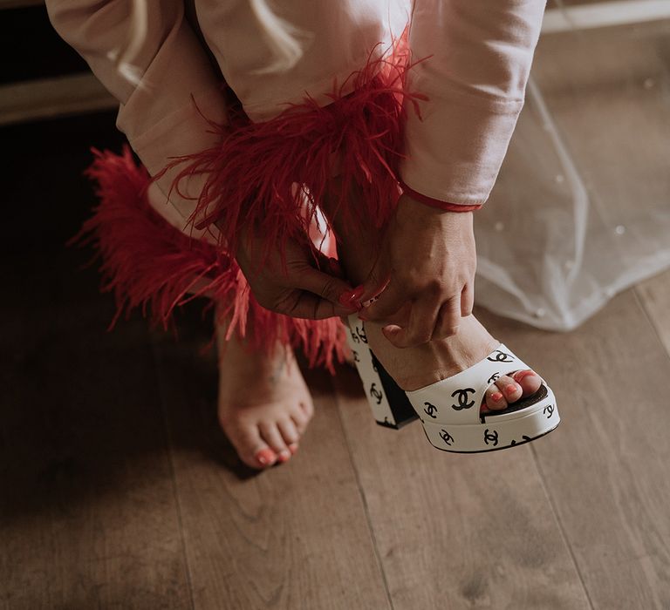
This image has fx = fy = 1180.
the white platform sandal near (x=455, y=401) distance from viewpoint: 1.163 m
